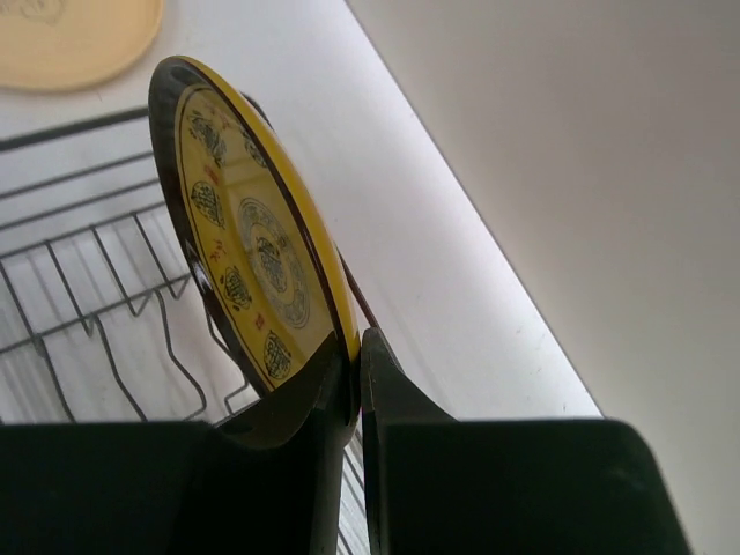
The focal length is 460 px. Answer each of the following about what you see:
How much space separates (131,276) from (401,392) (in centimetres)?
32.5

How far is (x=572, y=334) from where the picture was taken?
0.449 m

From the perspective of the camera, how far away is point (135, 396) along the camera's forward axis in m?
0.332

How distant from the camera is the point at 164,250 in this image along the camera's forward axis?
364mm

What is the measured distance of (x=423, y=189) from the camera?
46.3 cm

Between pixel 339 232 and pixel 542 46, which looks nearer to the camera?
pixel 542 46

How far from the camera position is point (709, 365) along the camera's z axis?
1.156 ft

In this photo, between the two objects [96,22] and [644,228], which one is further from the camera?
[96,22]

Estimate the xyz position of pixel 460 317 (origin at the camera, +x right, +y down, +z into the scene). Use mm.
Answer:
(85, 35, 440)

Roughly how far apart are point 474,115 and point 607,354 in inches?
10.09

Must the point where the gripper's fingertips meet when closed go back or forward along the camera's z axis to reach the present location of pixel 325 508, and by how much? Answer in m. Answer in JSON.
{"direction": "back", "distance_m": 0.081}

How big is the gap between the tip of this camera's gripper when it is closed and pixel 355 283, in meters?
0.263

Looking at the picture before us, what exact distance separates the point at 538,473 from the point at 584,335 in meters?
0.453

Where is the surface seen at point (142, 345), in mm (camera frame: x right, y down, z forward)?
(-173, 48, 342)

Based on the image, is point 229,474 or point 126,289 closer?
point 229,474

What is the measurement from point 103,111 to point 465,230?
13.52 inches

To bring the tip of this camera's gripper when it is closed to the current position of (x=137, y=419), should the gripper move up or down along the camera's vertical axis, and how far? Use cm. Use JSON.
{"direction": "down", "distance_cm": 8.1}

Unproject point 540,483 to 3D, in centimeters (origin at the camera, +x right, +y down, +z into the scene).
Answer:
(1.1, 1.4, 3.1)

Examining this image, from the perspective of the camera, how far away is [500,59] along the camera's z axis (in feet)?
1.237

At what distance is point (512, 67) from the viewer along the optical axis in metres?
0.371

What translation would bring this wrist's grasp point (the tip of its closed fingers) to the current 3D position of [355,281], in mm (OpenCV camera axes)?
(-10, -19, 264)

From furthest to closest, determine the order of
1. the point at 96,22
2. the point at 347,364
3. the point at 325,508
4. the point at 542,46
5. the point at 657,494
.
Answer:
the point at 96,22
the point at 542,46
the point at 347,364
the point at 325,508
the point at 657,494

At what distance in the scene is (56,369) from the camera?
1.048 feet

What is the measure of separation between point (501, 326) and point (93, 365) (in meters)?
0.353

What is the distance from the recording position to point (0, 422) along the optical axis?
301 mm

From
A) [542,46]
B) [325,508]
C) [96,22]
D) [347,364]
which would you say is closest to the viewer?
[325,508]

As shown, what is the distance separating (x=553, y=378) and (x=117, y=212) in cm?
42.5
